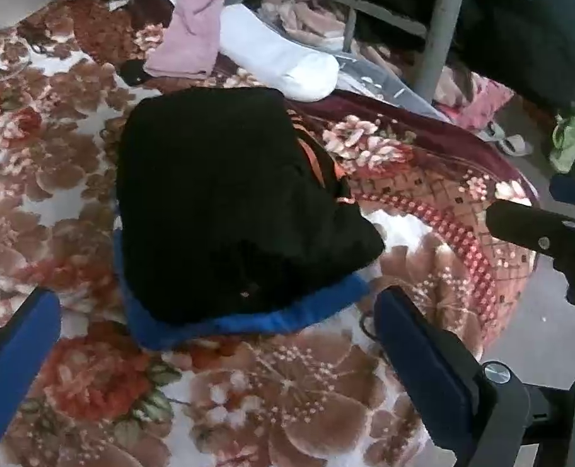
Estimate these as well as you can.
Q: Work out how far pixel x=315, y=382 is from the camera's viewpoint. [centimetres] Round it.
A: 43
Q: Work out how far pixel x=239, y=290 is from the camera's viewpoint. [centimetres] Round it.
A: 35
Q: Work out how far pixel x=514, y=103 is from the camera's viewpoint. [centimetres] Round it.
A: 215
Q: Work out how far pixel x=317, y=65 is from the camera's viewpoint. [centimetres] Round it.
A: 74
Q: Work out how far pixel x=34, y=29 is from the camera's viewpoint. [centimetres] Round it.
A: 76
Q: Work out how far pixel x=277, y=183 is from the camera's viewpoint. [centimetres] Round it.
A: 37
